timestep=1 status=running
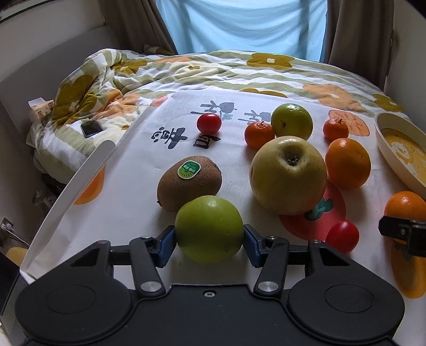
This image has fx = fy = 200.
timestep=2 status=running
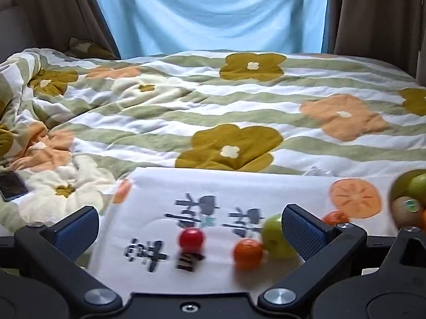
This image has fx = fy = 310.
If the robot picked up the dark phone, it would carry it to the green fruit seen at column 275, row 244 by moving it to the right in the frame.
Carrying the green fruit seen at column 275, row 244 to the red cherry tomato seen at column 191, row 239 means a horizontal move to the left in the frame.
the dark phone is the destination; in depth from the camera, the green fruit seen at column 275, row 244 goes farther
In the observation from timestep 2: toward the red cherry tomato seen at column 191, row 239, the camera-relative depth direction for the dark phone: closer
